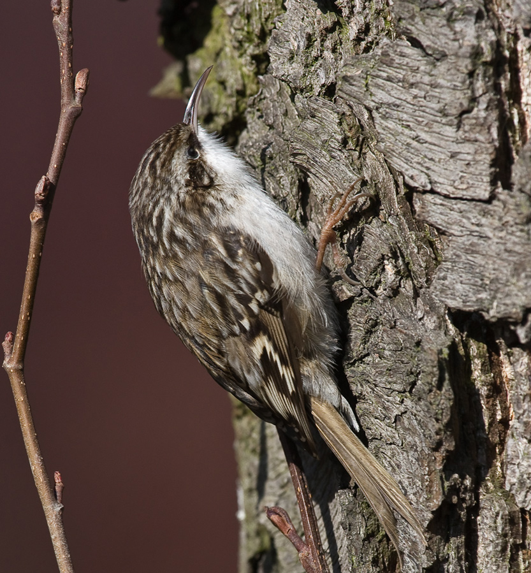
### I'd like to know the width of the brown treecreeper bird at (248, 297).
~1.6 inches

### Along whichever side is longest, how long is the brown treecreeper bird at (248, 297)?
~5.0 inches

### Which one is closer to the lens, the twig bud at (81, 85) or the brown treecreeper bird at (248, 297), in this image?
the twig bud

